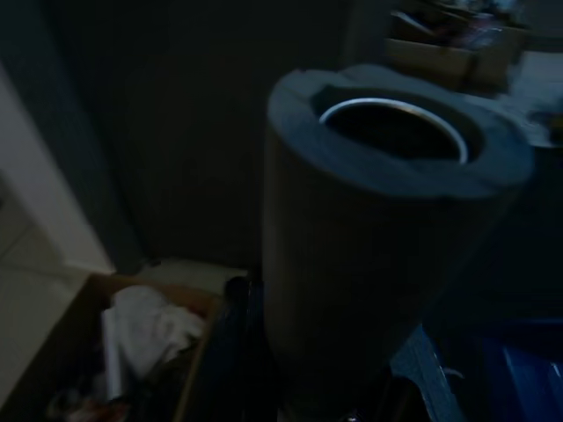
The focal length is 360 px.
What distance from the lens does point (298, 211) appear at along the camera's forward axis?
0.147ft

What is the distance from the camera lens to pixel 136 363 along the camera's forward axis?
0.77 metres

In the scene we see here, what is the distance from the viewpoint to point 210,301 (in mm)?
807

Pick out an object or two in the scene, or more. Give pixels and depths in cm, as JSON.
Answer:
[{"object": "broom handle", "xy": [369, 256], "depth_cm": 4.0}]

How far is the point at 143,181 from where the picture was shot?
84.3cm

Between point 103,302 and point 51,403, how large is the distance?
0.23 m

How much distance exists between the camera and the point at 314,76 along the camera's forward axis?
6.1cm

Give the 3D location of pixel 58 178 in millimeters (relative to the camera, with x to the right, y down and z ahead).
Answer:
(-444, -63, 705)

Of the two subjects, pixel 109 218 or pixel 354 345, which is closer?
pixel 354 345

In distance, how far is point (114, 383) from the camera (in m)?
0.71

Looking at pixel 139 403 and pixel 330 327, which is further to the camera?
pixel 139 403

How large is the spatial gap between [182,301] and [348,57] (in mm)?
635

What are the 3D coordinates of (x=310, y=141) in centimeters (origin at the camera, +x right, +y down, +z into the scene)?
(0.3, -0.8, 4.0)

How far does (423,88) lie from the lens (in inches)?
2.43

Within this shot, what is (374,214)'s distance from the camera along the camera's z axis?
3.7cm

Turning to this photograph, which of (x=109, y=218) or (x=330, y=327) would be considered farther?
(x=109, y=218)

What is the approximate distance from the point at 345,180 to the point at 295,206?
0.035 feet

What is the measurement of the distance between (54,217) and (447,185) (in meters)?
0.95
